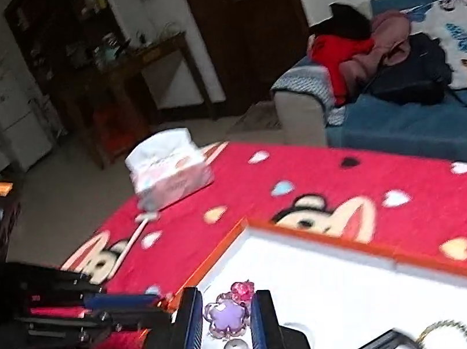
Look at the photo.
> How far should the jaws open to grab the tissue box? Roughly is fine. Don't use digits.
Twelve centimetres
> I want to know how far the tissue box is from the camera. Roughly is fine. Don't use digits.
Fifty-five centimetres
